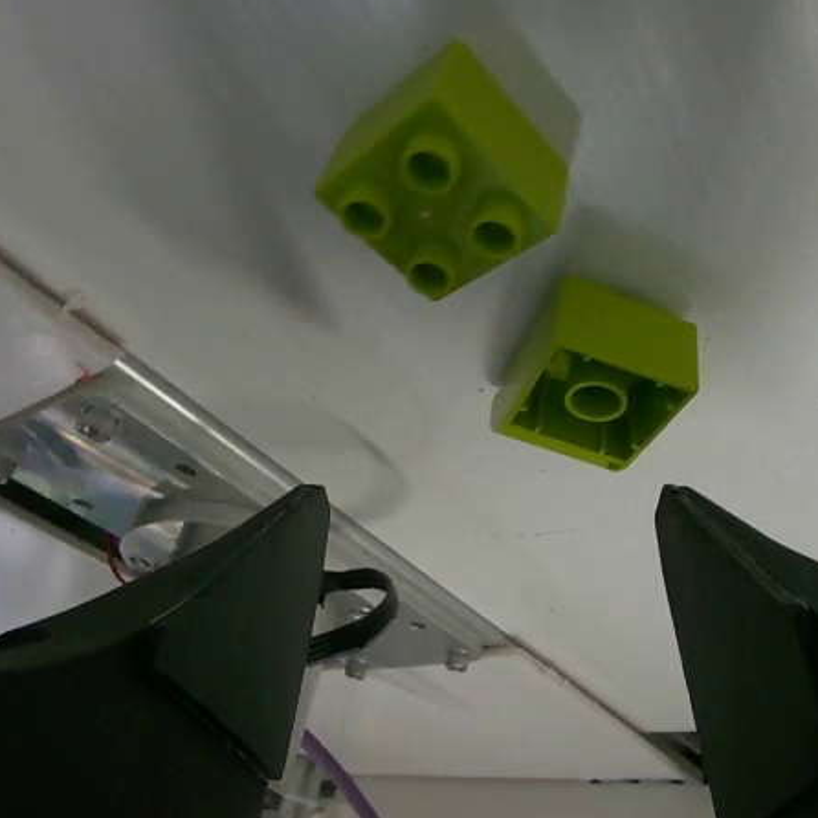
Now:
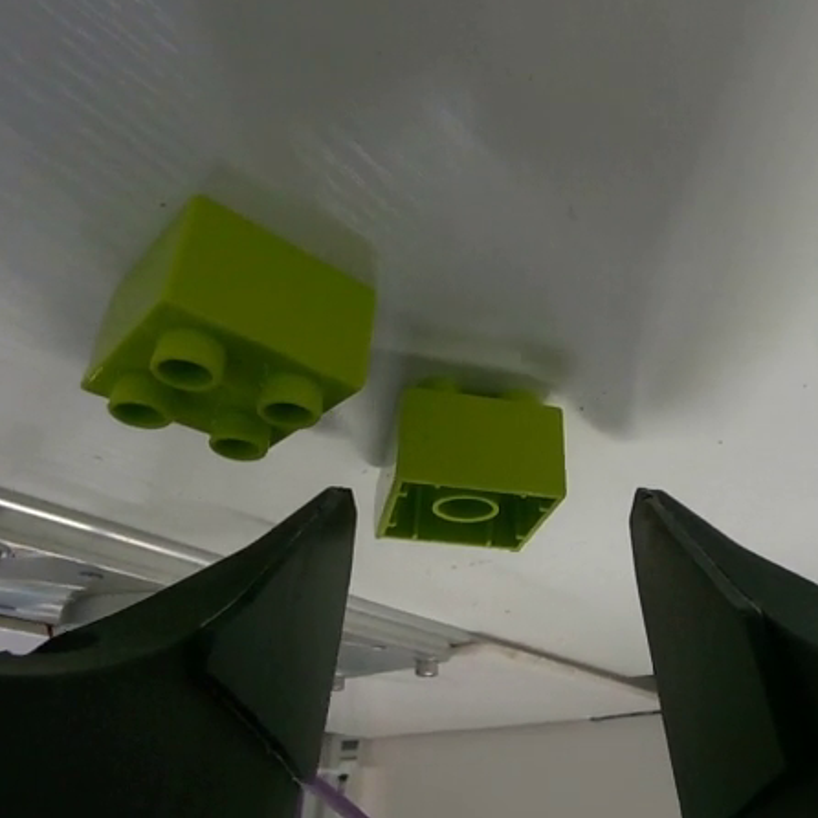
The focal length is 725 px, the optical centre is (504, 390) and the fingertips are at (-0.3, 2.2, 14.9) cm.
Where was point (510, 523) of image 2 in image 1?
[627, 431]
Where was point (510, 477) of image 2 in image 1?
[649, 361]
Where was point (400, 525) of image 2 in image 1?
[530, 411]
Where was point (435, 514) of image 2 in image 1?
[565, 405]
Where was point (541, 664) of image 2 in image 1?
[566, 689]
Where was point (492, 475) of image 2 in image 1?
[634, 357]
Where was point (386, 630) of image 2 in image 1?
[428, 605]
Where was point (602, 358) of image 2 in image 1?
[738, 284]
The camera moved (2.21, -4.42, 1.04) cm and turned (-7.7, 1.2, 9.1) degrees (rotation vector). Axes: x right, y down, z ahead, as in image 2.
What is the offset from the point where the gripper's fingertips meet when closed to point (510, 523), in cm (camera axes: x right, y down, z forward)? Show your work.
In image 1: (627, 431)
Lens distortion: small
Corrected for the turn = (627, 431) rotated by (7.7, -1.2, -9.1) degrees = (609, 315)
Disparity in y = 315 - 523 = -208 px
Pixels from centre = 315 - 390 = -75 px
Depth = (focal length · move down - pixels from centre · move ahead) / disparity = (725 · (-4.42) - (-75) · 1.04) / (-208) = (-3204.5 - (-78)) / (-208) = -3126.5 / (-208) = 15.0 cm
Right of the camera = (x - centre x) · depth / focal length = (510 - 504) · 15.0 / 725 = 0.1 cm
Down from the camera = (y - centre y) · depth / focal length = (523 - 390) · 15.0 / 725 = 2.8 cm
Offset = (right, down, depth) - fingertips = (0.1, 2.8, 15.0) - (-0.3, 2.2, 14.9) = (0.4, 0.6, 0.1) cm
Would the fingertips close on that exact spot? yes
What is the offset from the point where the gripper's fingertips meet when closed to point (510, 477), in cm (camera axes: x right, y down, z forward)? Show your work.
In image 1: (649, 361)
Lens distortion: small
Corrected for the turn = (649, 361) rotated by (7.7, -1.2, -9.1) degrees = (621, 241)
Disparity in y = 241 - 477 = -236 px
Pixels from centre = 241 - 390 = -149 px
Depth = (focal length · move down - pixels from centre · move ahead) / disparity = (725 · (-4.42) - (-149) · 1.04) / (-236) = (-3204.5 - (-154.96)) / (-236) = -3049.54 / (-236) = 12.9 cm
Right of the camera = (x - centre x) · depth / focal length = (510 - 504) · 12.9 / 725 = 0.1 cm
Down from the camera = (y - centre y) · depth / focal length = (477 - 390) · 12.9 / 725 = 1.5 cm
Offset = (right, down, depth) - fingertips = (0.1, 1.5, 12.9) - (-0.3, 2.2, 14.9) = (0.4, -0.7, -2.0) cm
Would the fingertips close on that exact spot? no
